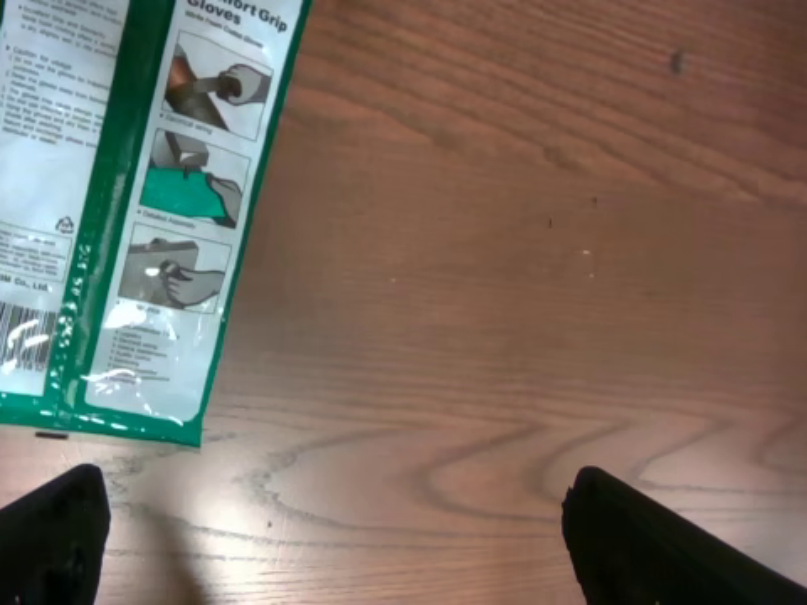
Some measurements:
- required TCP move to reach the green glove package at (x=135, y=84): 94 mm left; 52 mm up; 210 mm forward
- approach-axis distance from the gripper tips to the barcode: 162 mm
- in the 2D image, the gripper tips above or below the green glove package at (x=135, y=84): Below
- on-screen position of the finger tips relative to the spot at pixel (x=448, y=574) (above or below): Above
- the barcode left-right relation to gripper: Left
